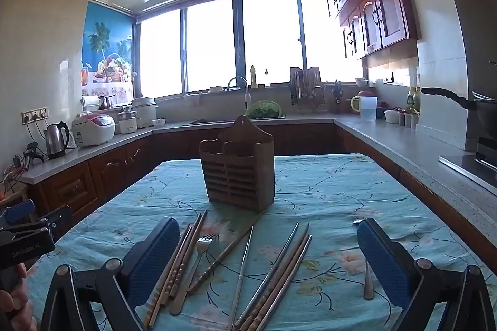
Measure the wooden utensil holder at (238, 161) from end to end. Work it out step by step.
Real size: about 18.6 cm
Edges: (235, 120), (238, 205)
Size in the image = sqrt((238 - 235)^2 + (205 - 120)^2) = 85 px
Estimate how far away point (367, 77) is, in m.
1.972
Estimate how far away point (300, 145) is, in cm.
150.9
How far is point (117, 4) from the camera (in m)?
1.500
